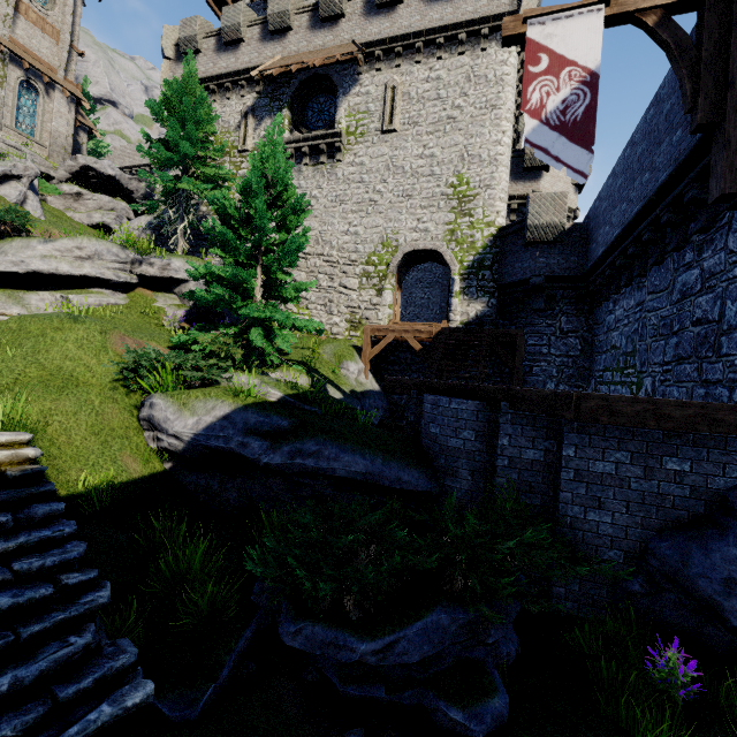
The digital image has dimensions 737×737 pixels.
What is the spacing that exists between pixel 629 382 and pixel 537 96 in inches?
304

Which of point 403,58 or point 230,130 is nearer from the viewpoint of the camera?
point 403,58

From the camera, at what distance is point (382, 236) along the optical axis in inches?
707

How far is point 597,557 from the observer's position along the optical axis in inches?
205

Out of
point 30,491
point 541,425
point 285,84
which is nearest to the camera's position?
point 30,491

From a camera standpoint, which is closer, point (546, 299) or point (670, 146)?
point (670, 146)

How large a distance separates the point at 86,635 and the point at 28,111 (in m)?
38.1

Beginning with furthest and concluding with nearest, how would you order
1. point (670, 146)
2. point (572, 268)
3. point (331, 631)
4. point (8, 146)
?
point (8, 146) → point (572, 268) → point (670, 146) → point (331, 631)

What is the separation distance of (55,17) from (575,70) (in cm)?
4056

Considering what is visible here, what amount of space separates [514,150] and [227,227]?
17.2 meters

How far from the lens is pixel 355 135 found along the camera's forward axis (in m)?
18.6

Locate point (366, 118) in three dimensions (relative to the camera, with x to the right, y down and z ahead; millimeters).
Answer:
(-87, -12564, 18484)

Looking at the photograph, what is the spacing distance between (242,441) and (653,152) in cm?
1083

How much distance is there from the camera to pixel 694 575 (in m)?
4.96

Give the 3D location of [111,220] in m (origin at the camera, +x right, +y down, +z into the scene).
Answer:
(-18.08, -10.40, 25.89)

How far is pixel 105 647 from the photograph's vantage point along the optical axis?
12.4ft

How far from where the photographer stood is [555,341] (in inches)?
579

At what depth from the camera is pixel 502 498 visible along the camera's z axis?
6.41 m

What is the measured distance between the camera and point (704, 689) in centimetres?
448

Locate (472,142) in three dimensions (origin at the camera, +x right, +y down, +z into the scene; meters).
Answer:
(4.75, -10.31, 16.80)

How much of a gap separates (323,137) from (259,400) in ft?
53.8

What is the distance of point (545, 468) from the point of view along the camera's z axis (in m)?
6.22
